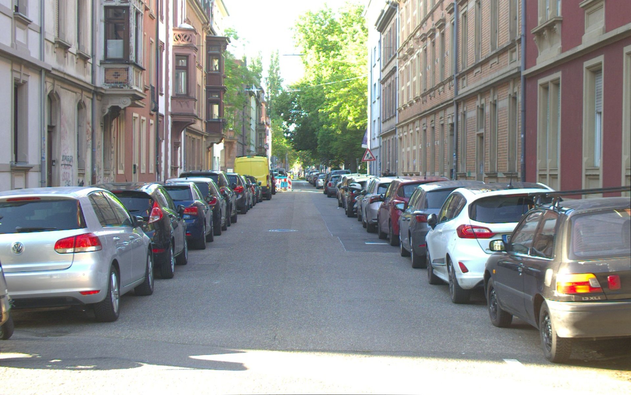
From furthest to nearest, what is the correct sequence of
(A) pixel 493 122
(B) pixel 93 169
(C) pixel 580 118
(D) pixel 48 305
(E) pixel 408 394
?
(A) pixel 493 122 > (B) pixel 93 169 > (C) pixel 580 118 > (D) pixel 48 305 > (E) pixel 408 394

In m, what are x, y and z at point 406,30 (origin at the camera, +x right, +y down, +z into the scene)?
(5.55, -9.61, 66.85)

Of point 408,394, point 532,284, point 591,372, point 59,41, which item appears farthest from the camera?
point 59,41

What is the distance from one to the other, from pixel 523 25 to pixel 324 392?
23960 mm

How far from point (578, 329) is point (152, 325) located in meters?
4.61

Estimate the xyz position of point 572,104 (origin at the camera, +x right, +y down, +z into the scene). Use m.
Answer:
(5.66, -1.93, 24.56)

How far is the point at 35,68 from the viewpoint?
84.0 ft

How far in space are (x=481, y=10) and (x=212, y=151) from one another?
3775 centimetres

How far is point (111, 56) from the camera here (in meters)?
35.1

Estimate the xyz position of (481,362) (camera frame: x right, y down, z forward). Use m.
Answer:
(1.44, 1.45, 9.68)

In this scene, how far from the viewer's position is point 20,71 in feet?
80.1

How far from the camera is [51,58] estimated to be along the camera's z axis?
2653 centimetres

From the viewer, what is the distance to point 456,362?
9708 millimetres

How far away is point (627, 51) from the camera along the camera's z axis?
67.1ft

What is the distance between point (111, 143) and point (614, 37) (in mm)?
18839

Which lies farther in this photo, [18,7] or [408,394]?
[18,7]

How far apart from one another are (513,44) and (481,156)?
6.14 meters

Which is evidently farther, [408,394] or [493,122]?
[493,122]

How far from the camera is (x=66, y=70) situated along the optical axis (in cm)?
2820

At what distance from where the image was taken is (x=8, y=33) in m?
23.4

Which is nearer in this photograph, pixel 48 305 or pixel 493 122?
pixel 48 305

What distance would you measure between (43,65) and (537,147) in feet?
40.3

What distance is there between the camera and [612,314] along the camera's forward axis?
907cm
